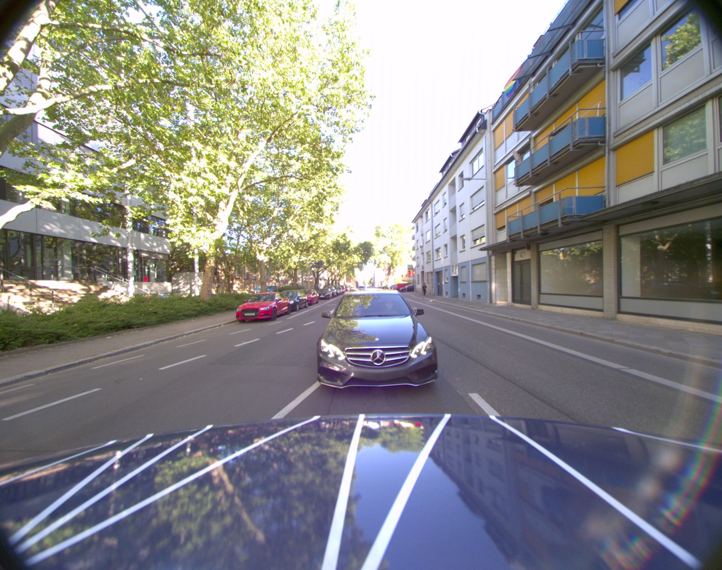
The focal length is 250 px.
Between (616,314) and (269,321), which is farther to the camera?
(269,321)

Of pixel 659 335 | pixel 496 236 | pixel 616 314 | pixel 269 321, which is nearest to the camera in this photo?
pixel 659 335

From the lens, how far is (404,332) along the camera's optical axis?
4.17 meters

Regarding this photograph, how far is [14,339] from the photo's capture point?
6.28 m

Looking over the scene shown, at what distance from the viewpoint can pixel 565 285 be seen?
12786 millimetres

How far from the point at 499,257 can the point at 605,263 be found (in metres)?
7.76

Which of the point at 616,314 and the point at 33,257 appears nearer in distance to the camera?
the point at 616,314

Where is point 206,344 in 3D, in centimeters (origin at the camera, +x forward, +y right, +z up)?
(816, -503, -183)

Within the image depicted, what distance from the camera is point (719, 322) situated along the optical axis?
6.31 m

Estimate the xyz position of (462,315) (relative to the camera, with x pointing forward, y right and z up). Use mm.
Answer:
(13776, 5419, -1485)

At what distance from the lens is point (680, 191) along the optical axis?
617 centimetres

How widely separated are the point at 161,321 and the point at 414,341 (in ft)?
38.0

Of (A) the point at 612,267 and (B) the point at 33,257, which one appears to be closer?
(A) the point at 612,267

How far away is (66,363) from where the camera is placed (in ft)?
20.2

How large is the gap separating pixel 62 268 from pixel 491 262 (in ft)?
103

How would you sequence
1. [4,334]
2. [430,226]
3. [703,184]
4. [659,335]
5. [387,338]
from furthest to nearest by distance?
[430,226]
[659,335]
[4,334]
[703,184]
[387,338]

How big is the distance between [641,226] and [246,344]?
1296 centimetres

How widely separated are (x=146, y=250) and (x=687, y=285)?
39574 mm

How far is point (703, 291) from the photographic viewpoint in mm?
12760

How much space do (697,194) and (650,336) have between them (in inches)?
146

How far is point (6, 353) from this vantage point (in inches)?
244

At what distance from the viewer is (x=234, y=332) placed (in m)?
10.4

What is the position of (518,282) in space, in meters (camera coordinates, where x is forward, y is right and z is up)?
(14.63, 8.99, 0.29)
